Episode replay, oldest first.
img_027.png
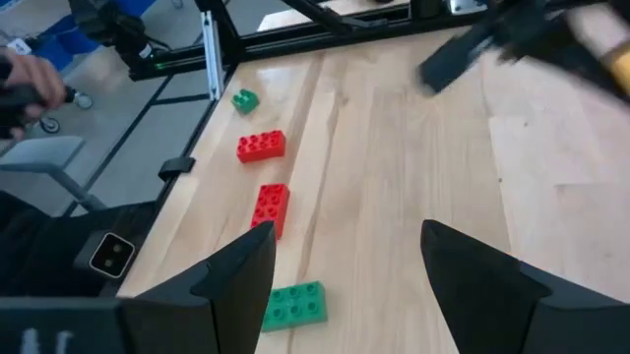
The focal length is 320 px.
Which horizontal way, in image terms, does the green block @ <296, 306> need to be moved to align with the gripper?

Right

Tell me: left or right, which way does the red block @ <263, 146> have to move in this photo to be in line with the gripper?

Right

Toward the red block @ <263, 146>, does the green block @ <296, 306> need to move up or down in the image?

Up

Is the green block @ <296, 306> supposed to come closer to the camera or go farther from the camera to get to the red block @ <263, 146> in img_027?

Farther

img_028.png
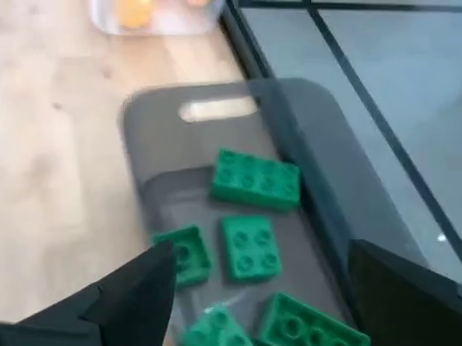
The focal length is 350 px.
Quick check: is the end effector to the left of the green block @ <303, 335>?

Yes

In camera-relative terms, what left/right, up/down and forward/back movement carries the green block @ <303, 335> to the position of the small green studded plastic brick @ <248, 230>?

Left by 3.0 cm, then up by 5.9 cm, then forward by 2.7 cm

